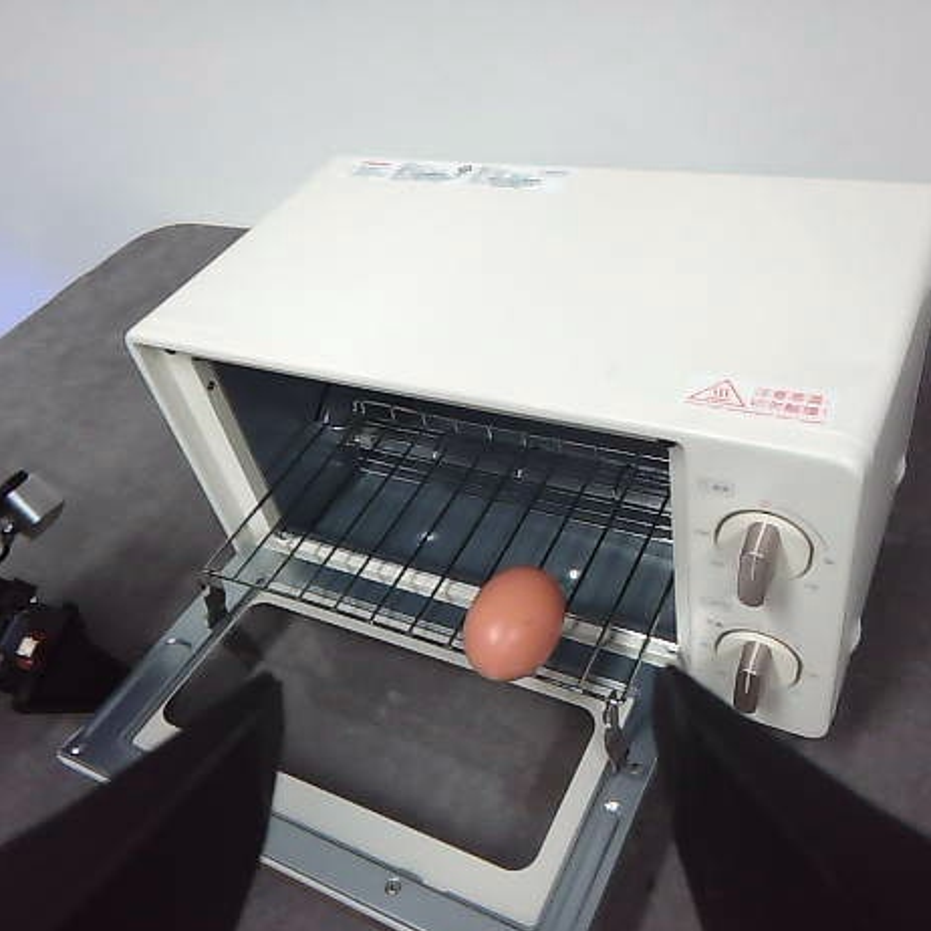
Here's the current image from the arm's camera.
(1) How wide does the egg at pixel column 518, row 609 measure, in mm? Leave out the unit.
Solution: 43
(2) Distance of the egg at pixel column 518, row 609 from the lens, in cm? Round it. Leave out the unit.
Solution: 43
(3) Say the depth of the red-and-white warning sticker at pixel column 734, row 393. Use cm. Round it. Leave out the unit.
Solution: 35
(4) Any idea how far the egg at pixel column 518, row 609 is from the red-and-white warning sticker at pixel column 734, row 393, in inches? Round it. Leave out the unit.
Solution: 6
